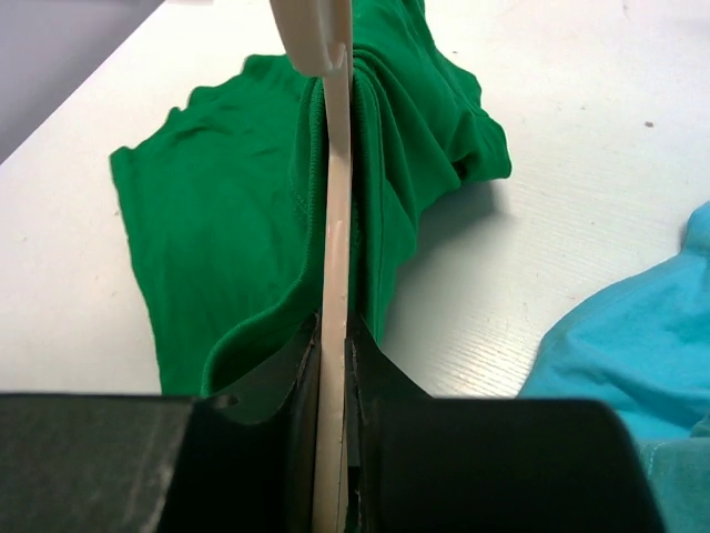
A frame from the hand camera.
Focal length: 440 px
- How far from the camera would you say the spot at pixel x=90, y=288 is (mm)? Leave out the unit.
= 435
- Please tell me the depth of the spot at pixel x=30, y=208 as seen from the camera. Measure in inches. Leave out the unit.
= 20.5
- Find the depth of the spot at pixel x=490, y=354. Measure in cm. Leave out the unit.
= 31.1
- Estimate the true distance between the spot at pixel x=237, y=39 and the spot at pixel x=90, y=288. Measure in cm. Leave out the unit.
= 37.9
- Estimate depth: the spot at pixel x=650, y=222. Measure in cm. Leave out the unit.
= 32.8
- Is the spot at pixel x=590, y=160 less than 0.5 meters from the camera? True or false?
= True.
